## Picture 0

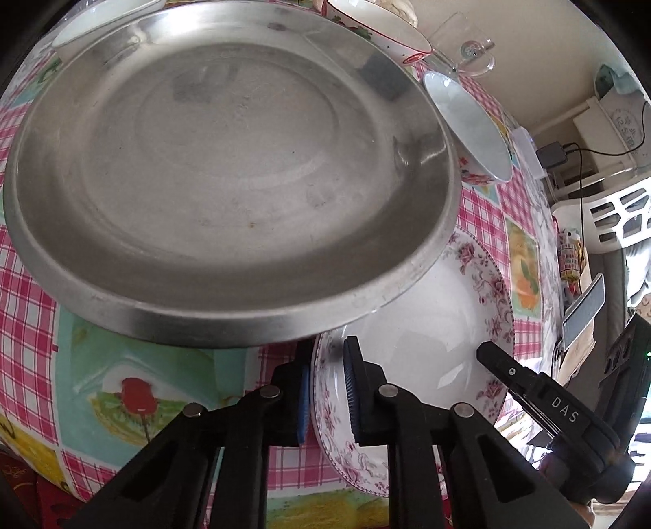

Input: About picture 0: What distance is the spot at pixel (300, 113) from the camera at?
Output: 11.8 centimetres
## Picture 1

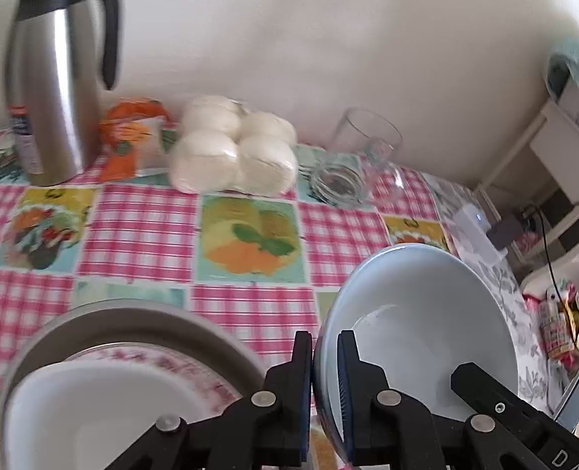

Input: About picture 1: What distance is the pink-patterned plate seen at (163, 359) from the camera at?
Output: 18.7 centimetres
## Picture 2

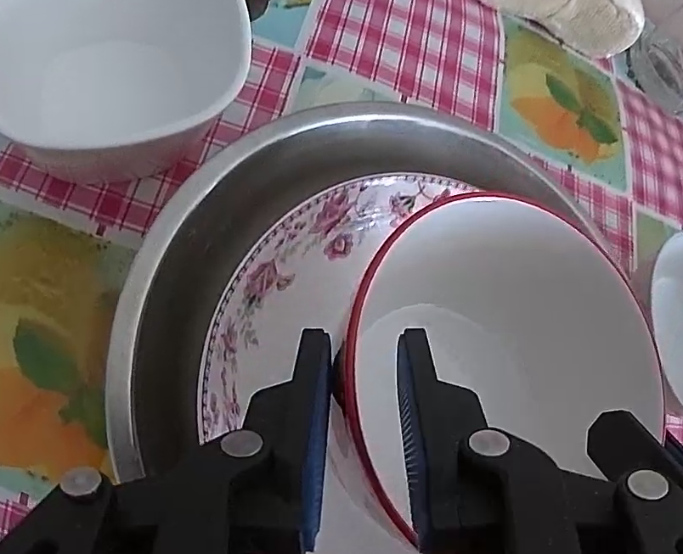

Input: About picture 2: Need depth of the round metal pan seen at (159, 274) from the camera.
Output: 15.0 centimetres
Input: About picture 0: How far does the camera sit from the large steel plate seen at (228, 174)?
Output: 9.7 centimetres
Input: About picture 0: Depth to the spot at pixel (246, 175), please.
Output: 10.1 centimetres
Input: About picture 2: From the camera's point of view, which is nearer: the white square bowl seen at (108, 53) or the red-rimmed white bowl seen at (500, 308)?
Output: the red-rimmed white bowl
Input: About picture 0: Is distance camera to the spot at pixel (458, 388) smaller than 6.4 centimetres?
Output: no
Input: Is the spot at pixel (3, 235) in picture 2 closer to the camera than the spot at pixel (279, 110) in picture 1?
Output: yes
